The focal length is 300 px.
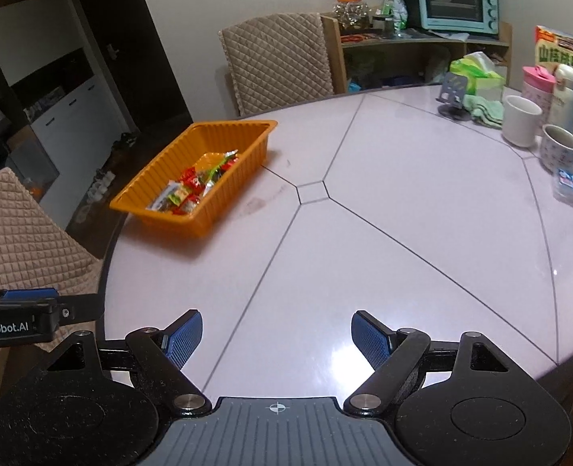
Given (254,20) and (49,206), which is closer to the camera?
(254,20)

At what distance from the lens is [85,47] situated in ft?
6.85

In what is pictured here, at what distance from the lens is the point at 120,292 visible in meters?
0.41

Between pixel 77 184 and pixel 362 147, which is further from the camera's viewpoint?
pixel 77 184

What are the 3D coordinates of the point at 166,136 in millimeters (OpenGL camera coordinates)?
(-1156, 943, -2643)

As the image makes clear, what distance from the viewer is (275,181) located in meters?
0.51

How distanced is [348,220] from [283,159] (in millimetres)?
208

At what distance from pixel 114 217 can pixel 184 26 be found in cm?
140.6

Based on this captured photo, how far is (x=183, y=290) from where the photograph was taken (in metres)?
0.39

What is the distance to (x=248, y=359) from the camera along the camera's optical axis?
0.30m

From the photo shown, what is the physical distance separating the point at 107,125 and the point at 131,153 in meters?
0.42

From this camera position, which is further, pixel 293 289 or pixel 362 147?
pixel 362 147

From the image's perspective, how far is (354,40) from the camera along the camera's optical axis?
3.193 ft

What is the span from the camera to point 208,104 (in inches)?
58.48

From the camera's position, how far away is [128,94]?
2655mm

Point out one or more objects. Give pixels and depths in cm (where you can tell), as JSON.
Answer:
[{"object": "orange ribbed tray", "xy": [145, 190], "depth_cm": 51.7}, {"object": "pink bottle", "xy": [536, 85]}, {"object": "tissue box", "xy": [478, 73], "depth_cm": 54.5}]

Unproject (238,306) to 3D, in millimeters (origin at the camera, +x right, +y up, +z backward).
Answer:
(-58, -89, -356)

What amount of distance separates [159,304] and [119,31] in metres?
3.15
